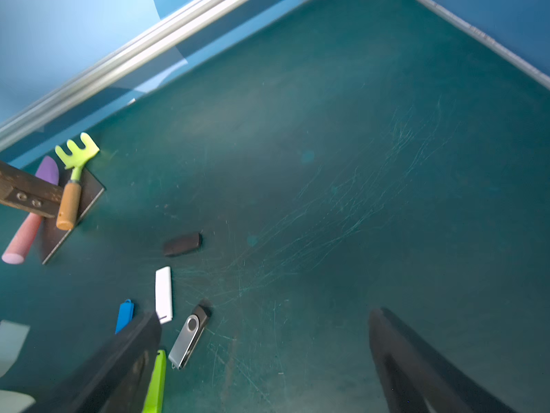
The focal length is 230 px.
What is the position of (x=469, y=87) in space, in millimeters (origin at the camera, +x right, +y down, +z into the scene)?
(224, -129, 280)

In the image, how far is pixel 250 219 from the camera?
0.29 m

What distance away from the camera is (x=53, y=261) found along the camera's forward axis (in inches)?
13.89

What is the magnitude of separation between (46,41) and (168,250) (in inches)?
17.50

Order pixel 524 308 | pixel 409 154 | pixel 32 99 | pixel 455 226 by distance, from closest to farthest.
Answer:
pixel 524 308
pixel 455 226
pixel 409 154
pixel 32 99

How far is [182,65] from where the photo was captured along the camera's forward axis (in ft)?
1.57

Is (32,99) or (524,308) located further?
(32,99)

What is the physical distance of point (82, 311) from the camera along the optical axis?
11.76 inches

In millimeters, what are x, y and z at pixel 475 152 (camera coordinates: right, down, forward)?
(202, -51, 249)

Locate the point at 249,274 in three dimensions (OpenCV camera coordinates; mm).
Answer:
(-30, 70, 260)

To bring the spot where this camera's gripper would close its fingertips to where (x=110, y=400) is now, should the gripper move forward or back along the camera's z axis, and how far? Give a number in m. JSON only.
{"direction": "back", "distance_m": 0.027}

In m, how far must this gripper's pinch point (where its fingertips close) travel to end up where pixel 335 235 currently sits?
0.17

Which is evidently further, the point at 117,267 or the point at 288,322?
the point at 117,267

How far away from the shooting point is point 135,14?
1.308 ft

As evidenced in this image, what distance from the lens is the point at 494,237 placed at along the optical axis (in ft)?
0.71

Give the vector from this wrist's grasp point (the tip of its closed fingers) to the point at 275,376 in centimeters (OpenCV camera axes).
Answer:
(0.6, 9.5, 11.9)

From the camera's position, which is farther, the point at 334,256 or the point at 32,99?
the point at 32,99

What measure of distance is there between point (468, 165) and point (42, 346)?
21.55 inches

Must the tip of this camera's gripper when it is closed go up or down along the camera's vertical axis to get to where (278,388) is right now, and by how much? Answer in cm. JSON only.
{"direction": "down", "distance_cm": 10.2}

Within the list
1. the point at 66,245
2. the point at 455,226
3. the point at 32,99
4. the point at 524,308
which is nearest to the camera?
the point at 524,308

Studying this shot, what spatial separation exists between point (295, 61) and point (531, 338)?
40.6cm

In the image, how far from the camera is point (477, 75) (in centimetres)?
28.4

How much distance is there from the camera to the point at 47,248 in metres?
0.36

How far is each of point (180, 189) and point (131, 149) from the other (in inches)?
6.73

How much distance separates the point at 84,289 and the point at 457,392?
16.09 inches

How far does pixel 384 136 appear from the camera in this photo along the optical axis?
28.5 centimetres

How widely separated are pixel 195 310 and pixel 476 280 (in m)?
0.26
